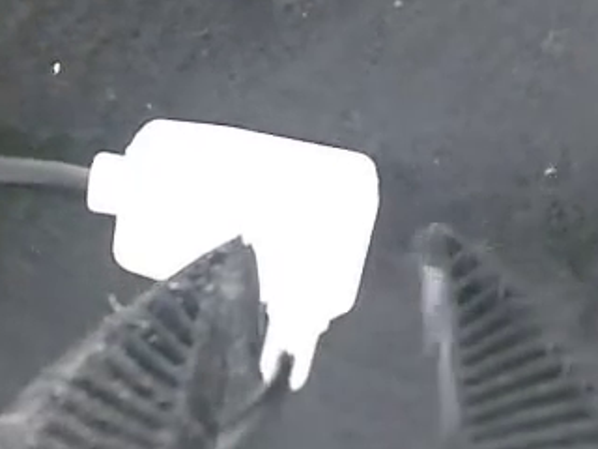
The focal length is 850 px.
Estimate the camera's range to the spot at pixel 133,0. [centimeters] Digits only.

16.5

what is distance of the spot at pixel 10,158 to the camera
[centimeters] Digits only.

17.8

Distance, the spot at pixel 582,90 to the spot at pixel 133,0 in centimeters? Digits only.

9.4

Depth reading at the spot at pixel 36,130 in centimeters? Digits only.

17.6

Give me the depth of the spot at pixel 582,90. [centimeters] Digits only.

17.4

distance from camera to the spot at pixel 569,195 in centimeters? Digits only.

18.3

